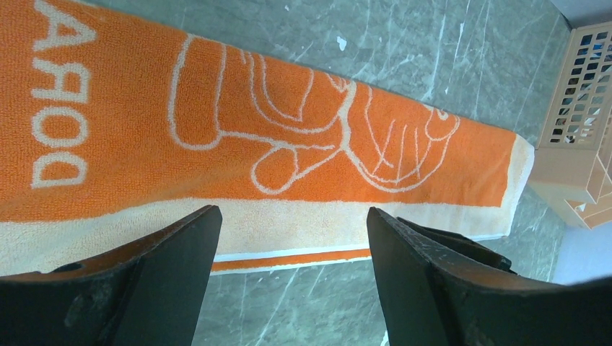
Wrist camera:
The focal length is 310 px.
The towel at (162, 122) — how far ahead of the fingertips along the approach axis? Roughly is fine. 8 cm.
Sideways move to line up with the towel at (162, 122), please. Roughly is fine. Left: 9 cm.
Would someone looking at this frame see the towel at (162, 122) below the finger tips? No.
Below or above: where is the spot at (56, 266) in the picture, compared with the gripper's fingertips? Below.
